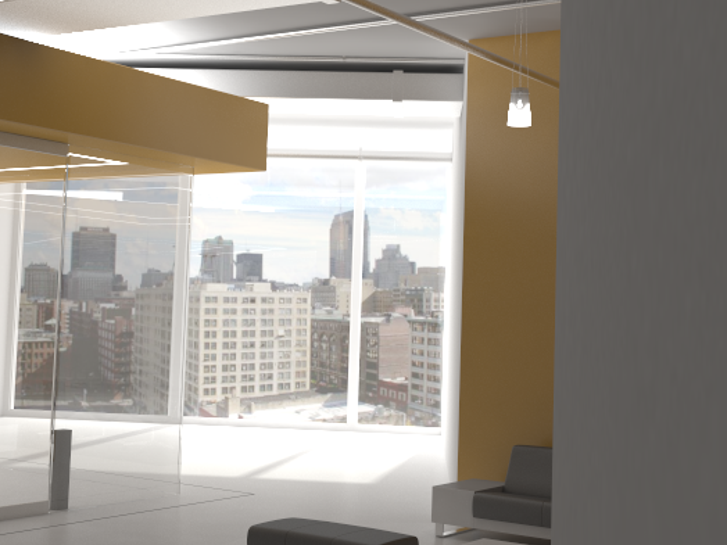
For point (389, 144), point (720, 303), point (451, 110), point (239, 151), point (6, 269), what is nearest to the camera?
point (720, 303)

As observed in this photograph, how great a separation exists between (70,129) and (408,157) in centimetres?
753

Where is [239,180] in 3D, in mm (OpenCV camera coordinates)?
(-2025, -1494, 19936)

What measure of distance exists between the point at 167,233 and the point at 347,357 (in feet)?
26.3

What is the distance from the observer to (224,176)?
65.5 ft

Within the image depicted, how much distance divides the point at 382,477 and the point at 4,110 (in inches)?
258

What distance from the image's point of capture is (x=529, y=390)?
11.2 metres

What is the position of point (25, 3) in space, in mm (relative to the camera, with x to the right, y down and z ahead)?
(-2489, -1983, 8885)

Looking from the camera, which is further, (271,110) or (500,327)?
(271,110)

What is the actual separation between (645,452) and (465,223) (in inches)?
377

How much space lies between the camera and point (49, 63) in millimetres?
10097

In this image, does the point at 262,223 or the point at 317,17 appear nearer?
the point at 317,17

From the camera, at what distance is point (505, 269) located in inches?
449

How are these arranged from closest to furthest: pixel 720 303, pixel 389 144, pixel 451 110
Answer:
pixel 720 303, pixel 451 110, pixel 389 144

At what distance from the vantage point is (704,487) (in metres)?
1.69

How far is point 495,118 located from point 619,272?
9.24 meters

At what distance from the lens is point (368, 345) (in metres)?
19.7

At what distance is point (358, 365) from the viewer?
19726 millimetres

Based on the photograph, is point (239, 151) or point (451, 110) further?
point (451, 110)

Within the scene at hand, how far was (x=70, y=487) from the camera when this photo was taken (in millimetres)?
11051

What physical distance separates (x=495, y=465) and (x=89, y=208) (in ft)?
14.4

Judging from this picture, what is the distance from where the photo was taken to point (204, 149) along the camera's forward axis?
11802 mm

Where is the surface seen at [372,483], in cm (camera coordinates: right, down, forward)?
(9, 232, 1371)
